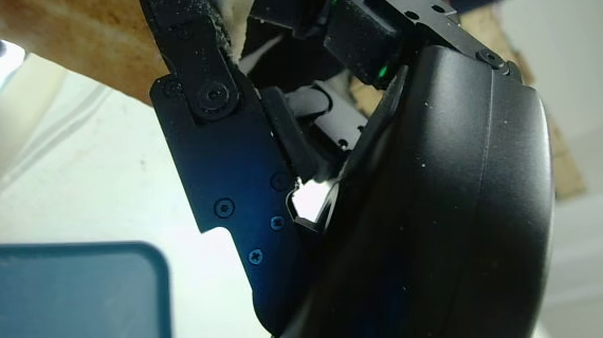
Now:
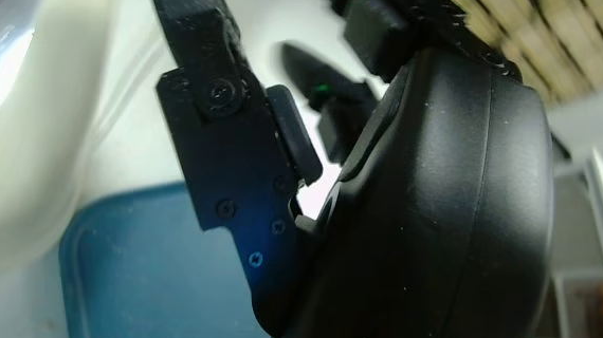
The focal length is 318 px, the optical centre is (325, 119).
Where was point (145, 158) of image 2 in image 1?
[36, 216]
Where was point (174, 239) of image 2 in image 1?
[41, 301]
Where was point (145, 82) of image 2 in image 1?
[60, 145]
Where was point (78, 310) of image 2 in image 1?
out of view
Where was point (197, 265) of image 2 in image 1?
[57, 332]
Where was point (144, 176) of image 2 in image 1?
[29, 234]
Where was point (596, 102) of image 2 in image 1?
hidden
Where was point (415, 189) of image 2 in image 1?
on the gripper
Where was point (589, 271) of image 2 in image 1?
out of view
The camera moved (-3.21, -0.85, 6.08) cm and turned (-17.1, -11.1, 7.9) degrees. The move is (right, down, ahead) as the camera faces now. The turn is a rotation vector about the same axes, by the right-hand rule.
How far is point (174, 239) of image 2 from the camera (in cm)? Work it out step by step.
In image 1: (41, 301)
Lens distortion: too large to triangulate
Depth ≈ 23.6 cm
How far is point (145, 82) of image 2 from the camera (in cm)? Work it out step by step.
In image 1: (60, 145)
Lens distortion: small
Without the rotation = (60, 145) rotated by (17.1, 11.1, -7.9) degrees = (149, 80)
Disparity in x = 149 − 145 = 4 px, too small to triangulate
Depth ≈ 27.3 cm
